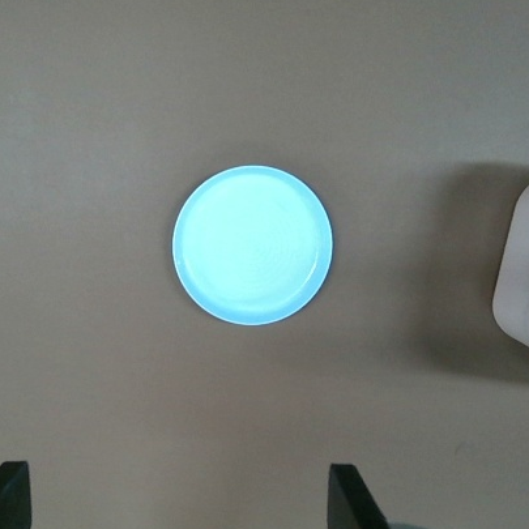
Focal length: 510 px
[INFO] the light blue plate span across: 18.7 cm.
